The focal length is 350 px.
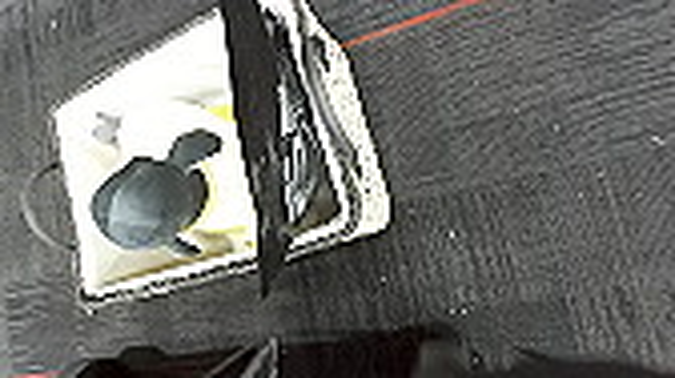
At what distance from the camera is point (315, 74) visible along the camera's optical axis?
32.5 centimetres

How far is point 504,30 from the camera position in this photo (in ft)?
1.505

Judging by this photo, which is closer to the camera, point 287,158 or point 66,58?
point 287,158

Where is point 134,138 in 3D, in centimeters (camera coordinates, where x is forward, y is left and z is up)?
(49.6, 27.4, 7.6)

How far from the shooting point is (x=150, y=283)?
415 mm

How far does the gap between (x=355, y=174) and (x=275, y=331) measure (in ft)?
1.053

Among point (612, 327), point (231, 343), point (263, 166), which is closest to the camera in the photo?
point (263, 166)

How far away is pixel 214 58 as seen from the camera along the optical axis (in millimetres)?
458

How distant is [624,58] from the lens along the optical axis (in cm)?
41.1

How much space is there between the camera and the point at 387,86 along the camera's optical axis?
509 millimetres

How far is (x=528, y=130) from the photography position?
0.444 m

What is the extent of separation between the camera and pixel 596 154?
418 millimetres

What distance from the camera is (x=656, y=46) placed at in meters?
0.401

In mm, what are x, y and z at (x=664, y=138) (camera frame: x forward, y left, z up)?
(397, -384, 61)

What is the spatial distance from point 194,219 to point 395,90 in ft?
1.064

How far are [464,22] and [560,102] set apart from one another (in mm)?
165

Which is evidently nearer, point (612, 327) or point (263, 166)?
point (263, 166)

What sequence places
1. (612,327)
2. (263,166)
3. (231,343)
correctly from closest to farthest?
(263,166) → (612,327) → (231,343)

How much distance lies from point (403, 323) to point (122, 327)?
20.38 inches

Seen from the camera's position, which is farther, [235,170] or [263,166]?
[235,170]

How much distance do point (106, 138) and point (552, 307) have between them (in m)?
0.660

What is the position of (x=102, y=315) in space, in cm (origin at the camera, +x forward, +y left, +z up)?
(66.6, 43.1, -23.6)

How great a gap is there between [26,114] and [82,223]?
48.3 centimetres
